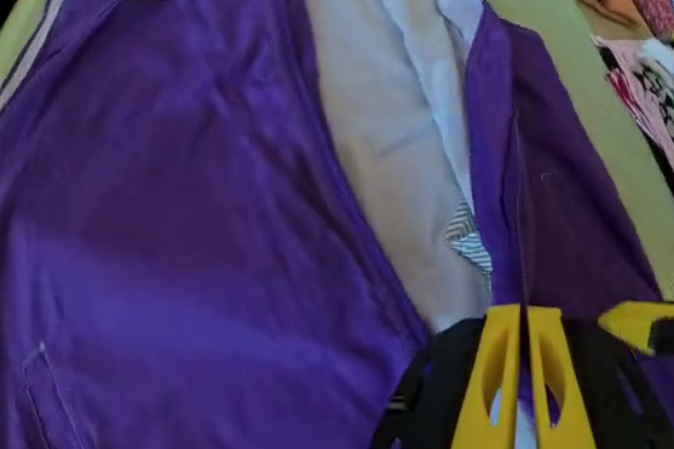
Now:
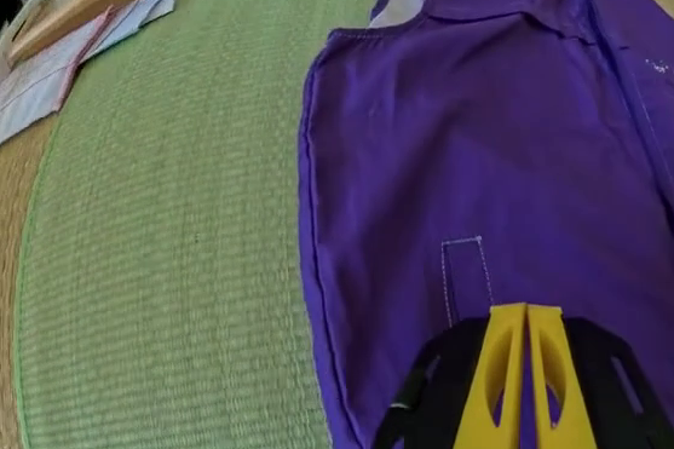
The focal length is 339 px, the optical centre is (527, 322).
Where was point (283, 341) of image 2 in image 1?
out of view
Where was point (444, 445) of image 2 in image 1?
on the gripper
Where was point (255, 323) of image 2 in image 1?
out of view
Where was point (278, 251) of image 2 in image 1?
out of view
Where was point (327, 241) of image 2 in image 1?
out of view
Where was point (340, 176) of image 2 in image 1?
out of view
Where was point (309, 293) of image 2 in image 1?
out of view
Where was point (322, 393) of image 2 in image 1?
out of view
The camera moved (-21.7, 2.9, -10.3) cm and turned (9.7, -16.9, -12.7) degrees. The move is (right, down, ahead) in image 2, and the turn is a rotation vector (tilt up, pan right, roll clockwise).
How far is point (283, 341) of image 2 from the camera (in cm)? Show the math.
Same point in image 1: out of view, so can't triangulate
Depth ≈ 19.2 cm
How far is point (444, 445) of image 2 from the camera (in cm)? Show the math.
Same point in image 1: it moves with the camera, so can't triangulate
Depth ≈ 7.5 cm
